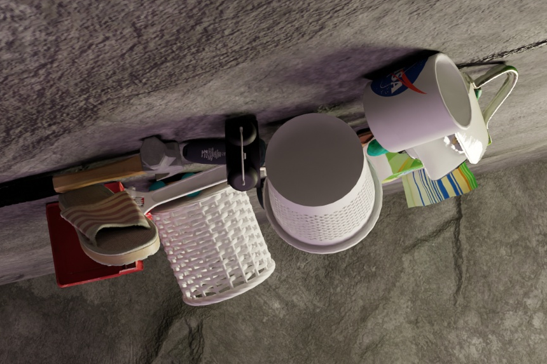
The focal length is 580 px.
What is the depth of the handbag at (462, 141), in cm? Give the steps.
Opposite edges: (514, 67), (428, 177)
True size across the view ≈ 18.7 cm
Apparent size = √((514 − 428)² + (177 − 67)²) = 140 px
Distance = focal length × true size ÷ apparent size = 580 × 18.7 ÷ 140 = 77.5 cm
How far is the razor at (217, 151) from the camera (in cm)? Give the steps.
Opposite edges: (182, 149), (265, 153)
True size across the view ≈ 12.1 cm
Apparent size = √((265 − 182)² + (153 − 149)²) = 83 px
Distance = focal length × true size ÷ apparent size = 580 × 12.1 ÷ 83 = 84.6 cm
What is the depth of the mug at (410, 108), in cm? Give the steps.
Opposite edges: (367, 122), (466, 85)
True size across the view ≈ 12.5 cm
Apparent size = √((466 − 367)² + (122 − 85)²) = 106 px
Distance = focal length × true size ÷ apparent size = 580 × 12.5 ÷ 106 = 68.4 cm
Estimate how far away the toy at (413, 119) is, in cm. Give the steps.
Opposite edges: (363, 107), (477, 102)
True size across the view ≈ 17.7 cm
Apparent size = √((477 − 363)² + (107 − 102)²) = 114 px
Distance = focal length × true size ÷ apparent size = 580 × 17.7 ÷ 114 = 90.1 cm
